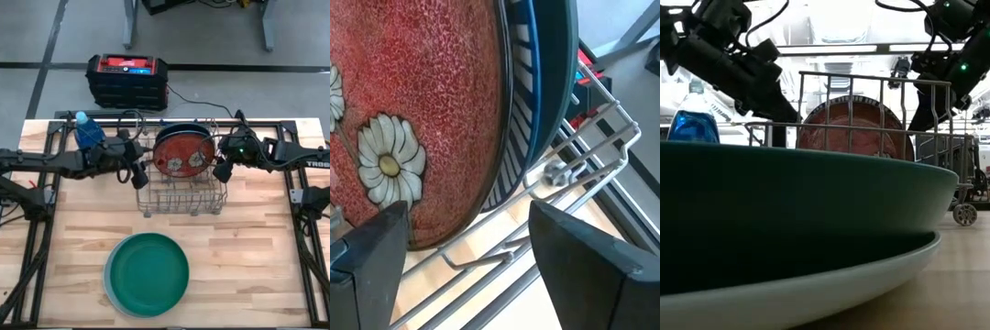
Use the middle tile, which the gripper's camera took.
Relative to my fingers, the striped plate located at x=518, y=136 is on my right.
The striped plate located at x=518, y=136 lies ahead of the gripper tips, along the gripper axis, by 1 centimeter.
